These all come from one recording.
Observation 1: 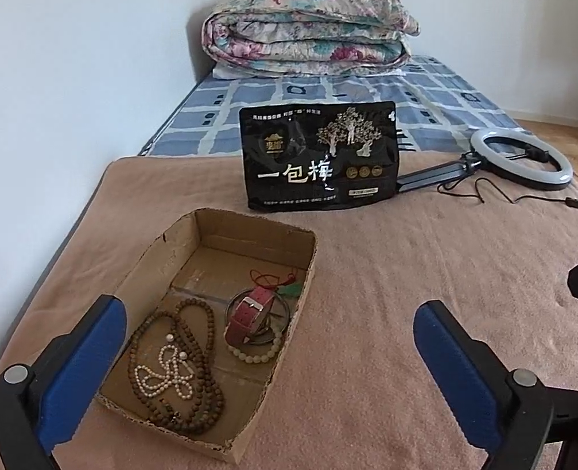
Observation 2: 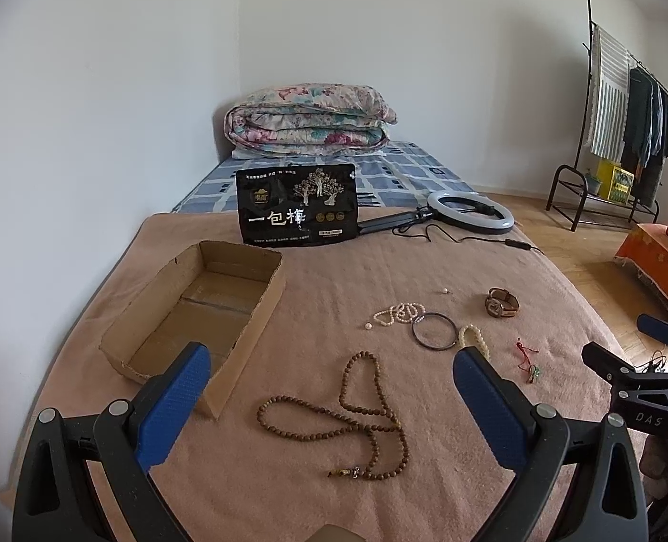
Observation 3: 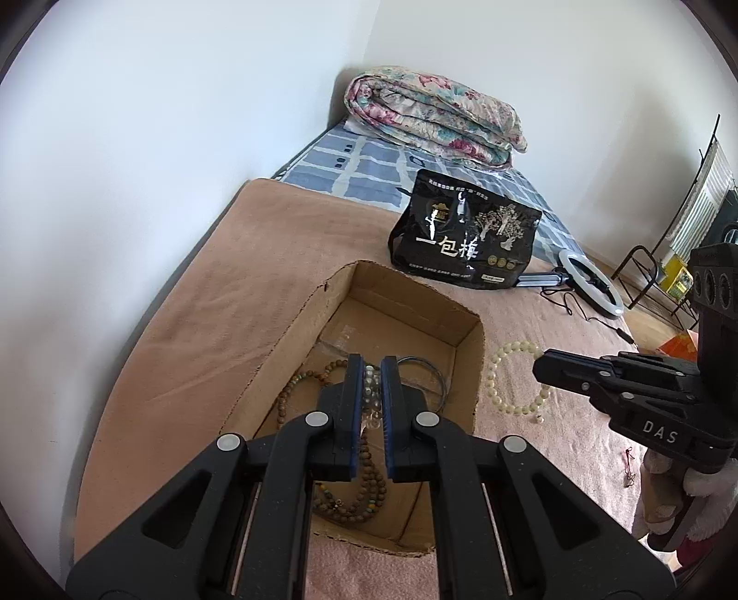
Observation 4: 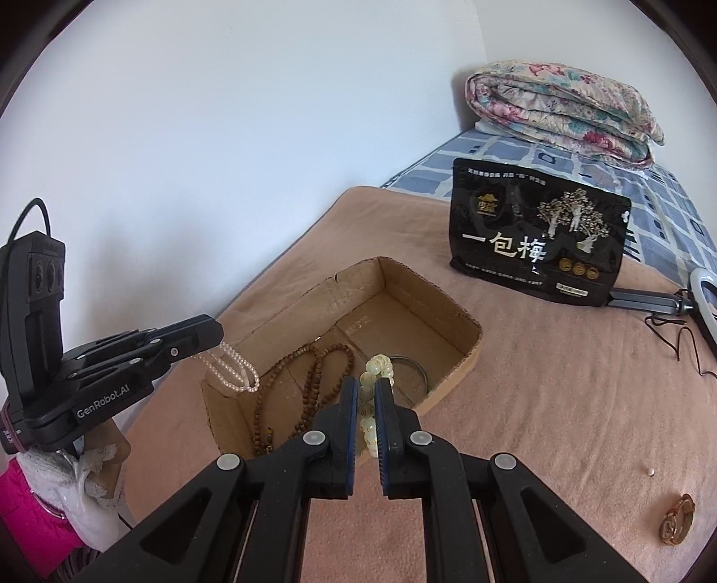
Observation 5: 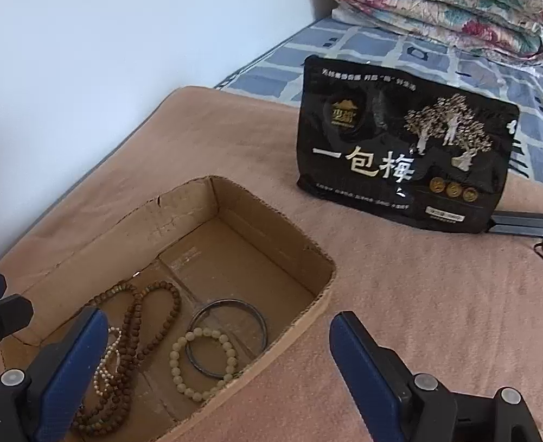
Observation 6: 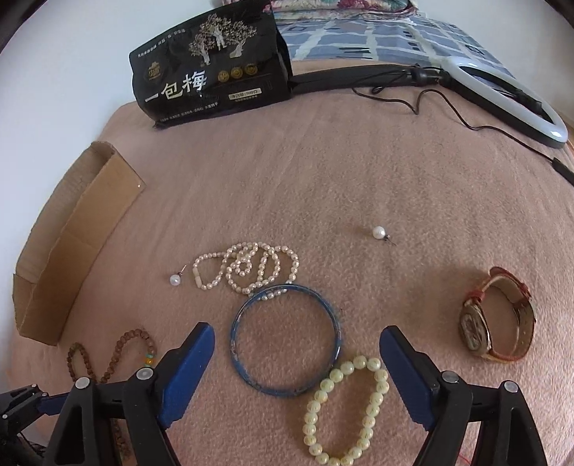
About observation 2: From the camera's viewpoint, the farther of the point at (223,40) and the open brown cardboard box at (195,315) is the point at (223,40).
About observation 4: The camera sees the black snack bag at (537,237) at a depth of 10.9in.
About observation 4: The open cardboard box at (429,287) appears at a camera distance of 11.0in.
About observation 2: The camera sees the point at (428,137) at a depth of 65.2in.
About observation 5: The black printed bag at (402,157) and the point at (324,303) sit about 6.9in from each other.
